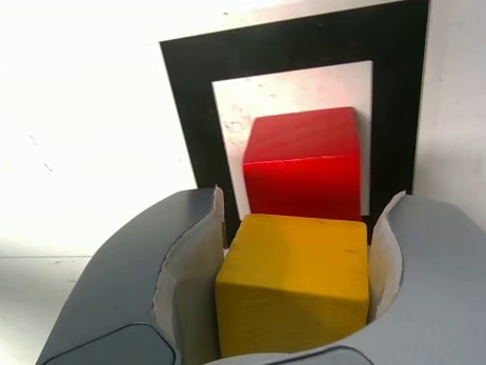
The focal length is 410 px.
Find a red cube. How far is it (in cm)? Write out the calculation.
Position in the image: (301, 156)
Opposite edges: (243, 164), (359, 164)
Span in the image = 359 - 243 = 116 px
Actual span ≈ 3.8 cm
Depth = focal length * actual span / span in the image = 410 * 3.8 / 116 = 13.4 cm
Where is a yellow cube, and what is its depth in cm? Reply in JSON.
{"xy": [291, 280], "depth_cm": 10.8}
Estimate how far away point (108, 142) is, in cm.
19.5
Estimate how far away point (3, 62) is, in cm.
18.0
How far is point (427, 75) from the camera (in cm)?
15.0
